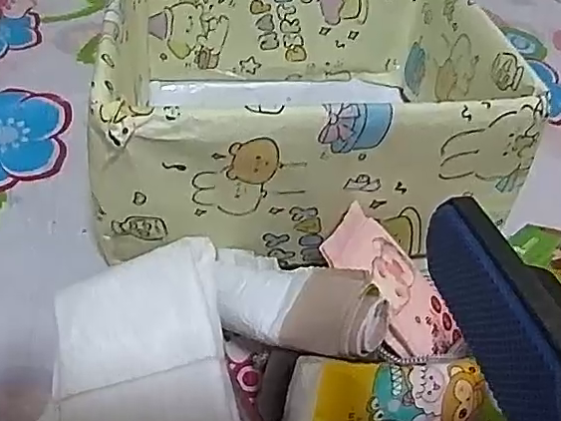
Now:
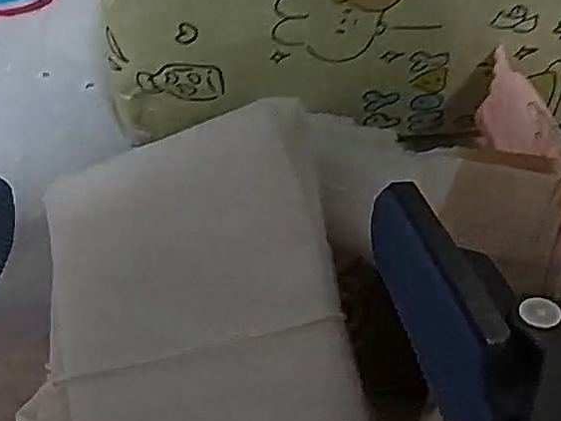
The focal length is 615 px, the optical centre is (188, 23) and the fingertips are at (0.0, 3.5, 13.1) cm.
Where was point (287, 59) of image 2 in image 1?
[205, 213]
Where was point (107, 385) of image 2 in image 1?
[83, 400]
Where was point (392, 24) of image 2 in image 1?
[271, 191]
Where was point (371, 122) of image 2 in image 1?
[272, 254]
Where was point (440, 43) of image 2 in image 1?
[309, 201]
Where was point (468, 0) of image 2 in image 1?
[321, 174]
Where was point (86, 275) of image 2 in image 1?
[76, 338]
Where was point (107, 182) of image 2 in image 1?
[90, 285]
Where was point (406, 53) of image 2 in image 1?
[285, 208]
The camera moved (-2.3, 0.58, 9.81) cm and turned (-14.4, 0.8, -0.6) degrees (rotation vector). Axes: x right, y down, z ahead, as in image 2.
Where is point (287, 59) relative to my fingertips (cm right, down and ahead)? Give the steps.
Match in image 1: (205, 213)
Lens distortion: small
Without the rotation = (205, 213) rotated by (14.4, -0.8, 0.6) degrees = (195, 53)
Disparity in x = 195 − 287 = -92 px
Pixels from centre = 195 − 188 = 7 px
Depth = (focal length × move right − pixels from centre × move ahead) / disparity = (615 × (-2.3) − 7 × 9.81) / (-92) = (-1414.5 − 68.67) / (-92) = -1483.17 / (-92) = 16.1 cm
Right of the camera = (x − centre x) × depth / focal length = (287 − 188) × 16.1 / 615 = 2.6 cm
Down from the camera = (y − centre y) × depth / focal length = (59 − 23) × 16.1 / 615 = 0.9 cm
Offset = (right, down, depth) − fingertips = (2.6, 0.9, 16.1) − (0.0, 3.5, 13.1) = (2.6, -2.6, 3.0) cm
If I closed now, would that point be between the fingertips? no
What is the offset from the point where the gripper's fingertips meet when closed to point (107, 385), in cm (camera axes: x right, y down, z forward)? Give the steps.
Match in image 1: (83, 400)
Lens distortion: too large to triangulate
Estimated depth ≈ 11.1 cm
Right of the camera ≈ -1.7 cm
Down from the camera ≈ 7.5 cm
Offset = (right, down, depth) − fingertips = (-1.7, 7.5, 11.1) − (0.0, 3.5, 13.1) = (-1.7, 4.0, -2.0) cm
If I closed now, would that point be between the fingertips? no
